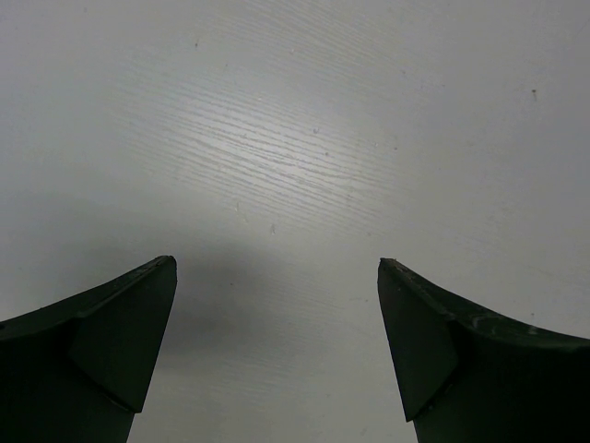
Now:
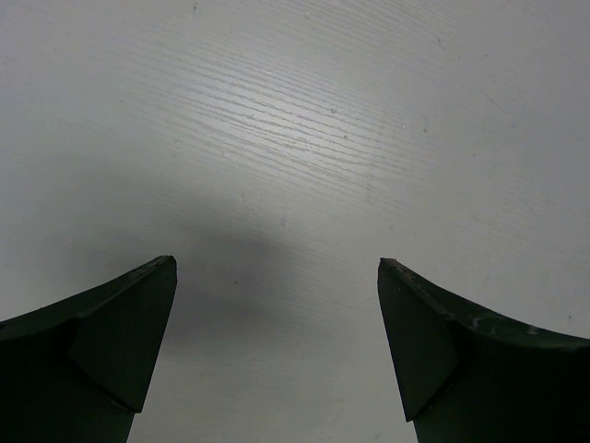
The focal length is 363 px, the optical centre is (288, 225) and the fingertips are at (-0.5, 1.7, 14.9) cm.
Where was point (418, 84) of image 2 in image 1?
[388, 109]
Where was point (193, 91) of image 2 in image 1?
[193, 114]
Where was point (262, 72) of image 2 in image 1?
[253, 98]
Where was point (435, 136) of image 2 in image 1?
[405, 153]
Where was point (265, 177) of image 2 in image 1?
[256, 189]
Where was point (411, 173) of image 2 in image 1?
[384, 185]
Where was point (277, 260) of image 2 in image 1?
[267, 265]
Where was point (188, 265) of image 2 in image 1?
[185, 271]
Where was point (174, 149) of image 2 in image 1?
[177, 164]
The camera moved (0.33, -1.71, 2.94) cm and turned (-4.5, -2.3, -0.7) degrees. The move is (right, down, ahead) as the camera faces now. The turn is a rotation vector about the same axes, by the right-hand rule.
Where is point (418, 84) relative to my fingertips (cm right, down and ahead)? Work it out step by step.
Match in image 1: (388, 109)
Lens distortion: small
Without the rotation = (388, 109) rotated by (4.5, 2.3, 0.7) degrees = (409, 76)
Disparity in x = 409 - 418 = -9 px, too small to triangulate
Depth by eye ≈ 24.8 cm
Right of the camera = (x - centre x) * depth / focal length = (418 - 288) * 24.8 / 363 = 8.9 cm
Down from the camera = (y - centre y) * depth / focal length = (84 - 225) * 24.8 / 363 = -9.6 cm
From the fingertips = (right, down, depth) - fingertips = (8.9, -9.6, 24.8) - (-0.5, 1.7, 14.9) = (9.4, -11.3, 9.9) cm
Between the fingers? no
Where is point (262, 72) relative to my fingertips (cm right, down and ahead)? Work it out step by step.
Match in image 1: (253, 98)
Lens distortion: small
Without the rotation = (253, 98) rotated by (4.5, 2.3, 0.7) degrees = (269, 65)
Disparity in x = 269 - 262 = 7 px, too small to triangulate
Depth by eye ≈ 23.1 cm
Right of the camera = (x - centre x) * depth / focal length = (262 - 288) * 23.1 / 363 = -1.7 cm
Down from the camera = (y - centre y) * depth / focal length = (72 - 225) * 23.1 / 363 = -9.7 cm
From the fingertips = (right, down, depth) - fingertips = (-1.7, -9.7, 23.1) - (-0.5, 1.7, 14.9) = (-1.2, -11.4, 8.2) cm
Between the fingers? no
